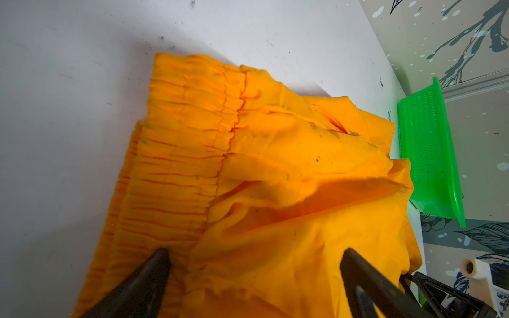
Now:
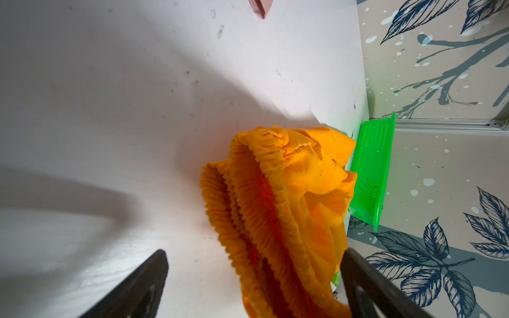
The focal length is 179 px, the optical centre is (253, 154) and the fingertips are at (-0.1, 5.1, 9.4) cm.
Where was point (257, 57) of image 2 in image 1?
[241, 25]
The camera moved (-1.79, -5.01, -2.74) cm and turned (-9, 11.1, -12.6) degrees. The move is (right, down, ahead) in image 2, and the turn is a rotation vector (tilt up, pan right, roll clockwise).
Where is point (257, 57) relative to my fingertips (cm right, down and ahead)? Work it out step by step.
Match in image 1: (241, 25)
Lens distortion: small
With the camera's turn undone = (241, 25) rotated by (9, -11.1, 12.6) degrees = (238, -30)
Shift in y = -30 - 57 = -87 px
Pixels from centre = -30 - 154 = -184 px
Depth = (focal length * move down - pixels from centre * move ahead) / shift = (179 * (-5.01) - (-184) * (-2.74)) / (-87) = (-896.79 - 504.16) / (-87) = -1400.95 / (-87) = 16.1 cm
Right of the camera ≈ 0.4 cm
Down from the camera ≈ -8.2 cm
Offset = (right, down, depth) - fingertips = (0.4, -8.2, 16.1) - (-0.1, 5.1, 9.4) = (0.5, -13.3, 6.7) cm
Between the fingers? no
